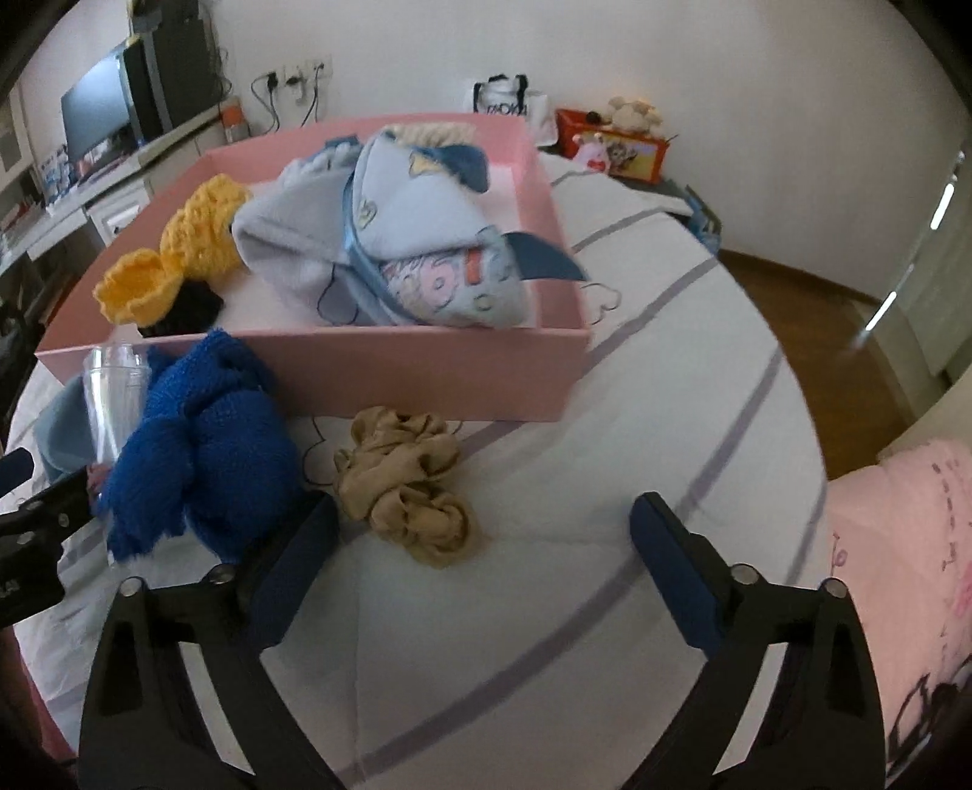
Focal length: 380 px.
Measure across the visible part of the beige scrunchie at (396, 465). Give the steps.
Physical size ≈ 4.9 cm
Edge pixels: (382, 407), (420, 561)
Size in pixels = √((420 - 382)² + (561 - 407)²) = 159 px
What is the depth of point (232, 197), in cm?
15.3
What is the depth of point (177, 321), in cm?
14.3
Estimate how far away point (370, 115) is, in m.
1.020
